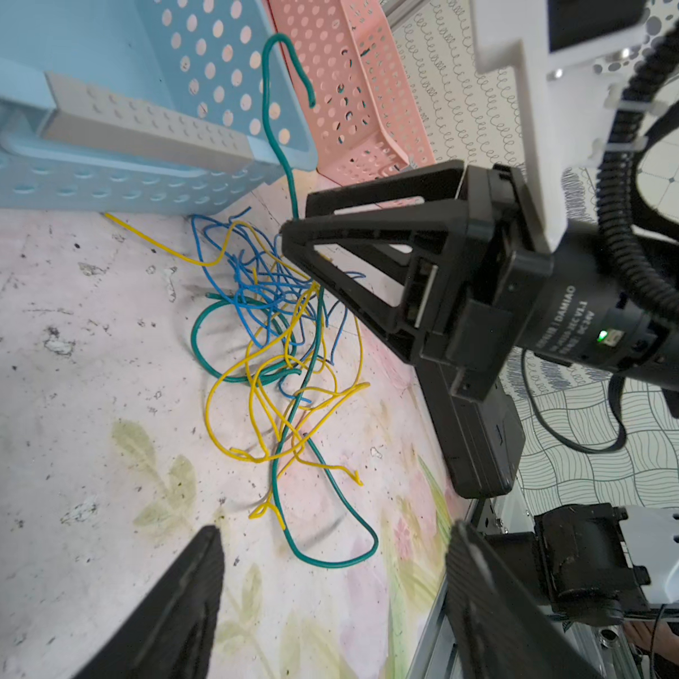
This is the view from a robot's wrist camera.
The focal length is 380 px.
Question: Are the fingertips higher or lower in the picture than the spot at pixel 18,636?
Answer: The fingertips are higher in the picture.

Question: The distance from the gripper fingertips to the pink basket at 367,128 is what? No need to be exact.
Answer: I'd put it at 36 cm.

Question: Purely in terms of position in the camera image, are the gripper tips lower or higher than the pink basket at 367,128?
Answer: The gripper tips are lower in the camera image.

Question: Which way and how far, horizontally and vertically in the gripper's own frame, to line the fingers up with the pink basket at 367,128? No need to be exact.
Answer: It's 3 cm to the right and 8 cm up.

